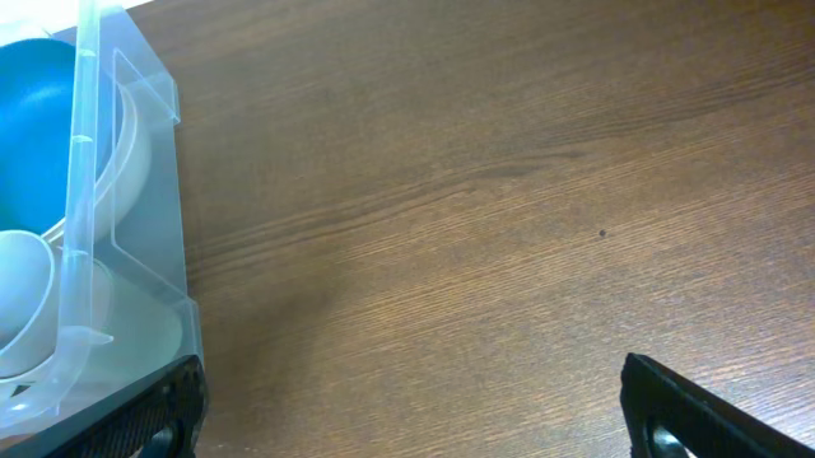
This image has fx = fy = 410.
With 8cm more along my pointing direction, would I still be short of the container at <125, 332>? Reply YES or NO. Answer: YES
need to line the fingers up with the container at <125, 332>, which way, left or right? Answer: Left
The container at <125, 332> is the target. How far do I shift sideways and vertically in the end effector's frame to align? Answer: Left 17.1cm / down 9.1cm
